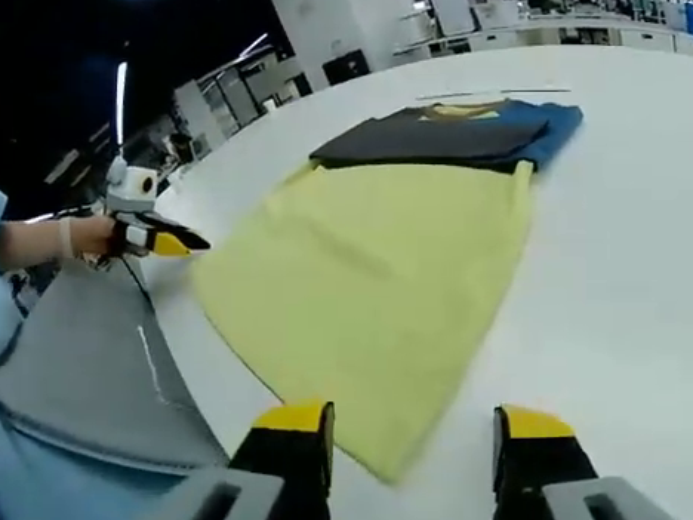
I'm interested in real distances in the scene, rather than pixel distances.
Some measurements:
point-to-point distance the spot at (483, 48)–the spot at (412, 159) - 2160 mm
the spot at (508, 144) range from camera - 245 mm
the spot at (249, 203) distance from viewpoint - 464 mm
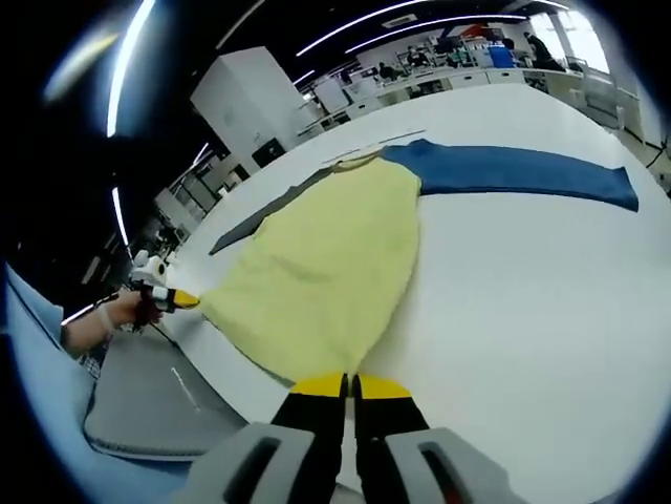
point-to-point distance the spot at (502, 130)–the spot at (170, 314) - 894 mm
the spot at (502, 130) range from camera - 255 mm
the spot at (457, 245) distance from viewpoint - 173 mm
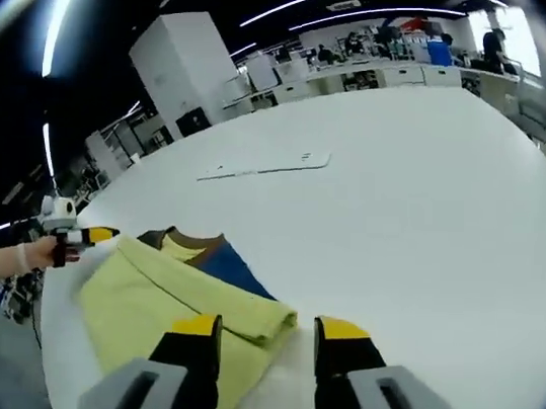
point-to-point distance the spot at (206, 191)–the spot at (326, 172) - 221 mm
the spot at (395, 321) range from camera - 109 mm
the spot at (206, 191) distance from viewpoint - 383 mm
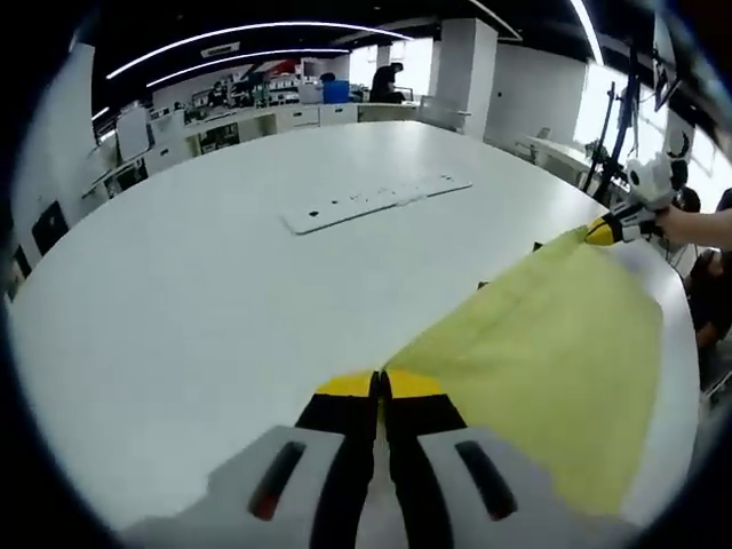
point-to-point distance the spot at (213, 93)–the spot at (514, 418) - 5680 mm
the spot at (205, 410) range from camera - 96 mm
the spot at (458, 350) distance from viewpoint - 132 mm
